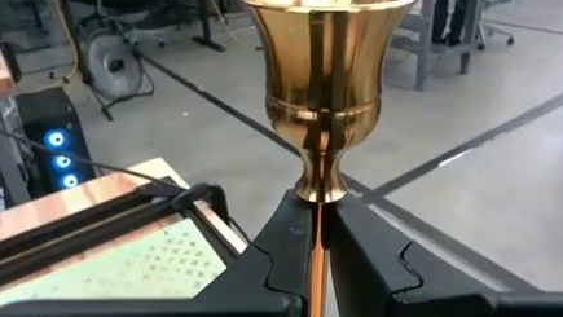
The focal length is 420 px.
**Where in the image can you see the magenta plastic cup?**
Not visible.

**What distance is there between pixel (104, 215) and the shiny flared gold cup at (326, 34)? Round it.**
Around 0.6 meters.

